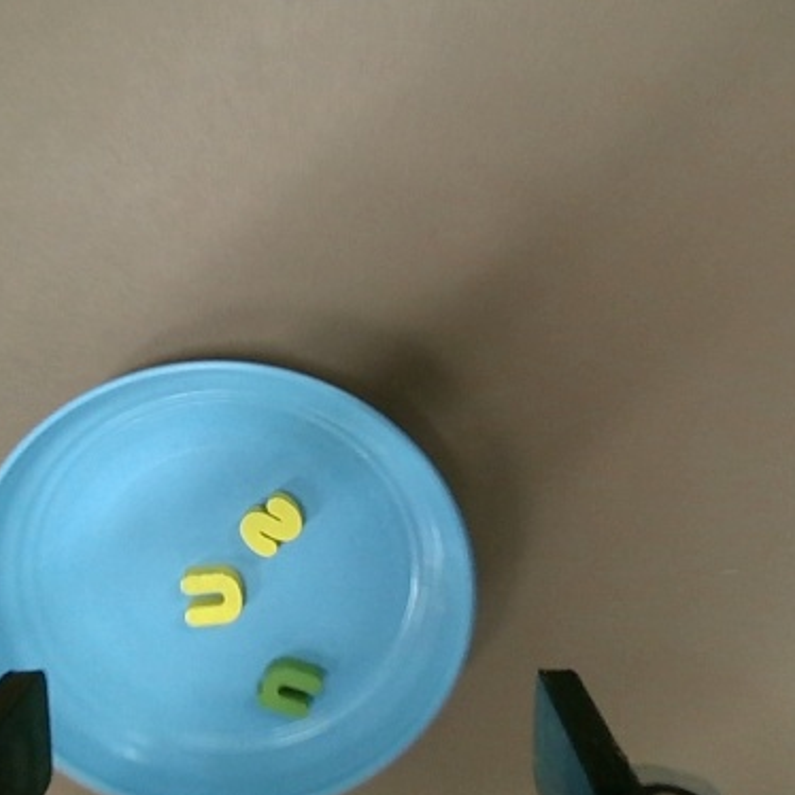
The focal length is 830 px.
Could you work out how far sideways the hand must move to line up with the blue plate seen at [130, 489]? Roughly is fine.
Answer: 75 millimetres left or so.
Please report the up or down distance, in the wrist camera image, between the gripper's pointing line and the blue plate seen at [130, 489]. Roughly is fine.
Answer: Around 4 millimetres up, I think.
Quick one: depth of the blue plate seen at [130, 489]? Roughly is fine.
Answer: 323 millimetres.
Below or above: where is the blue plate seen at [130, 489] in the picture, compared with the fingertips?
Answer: In the picture, the blue plate seen at [130, 489] is above the fingertips.
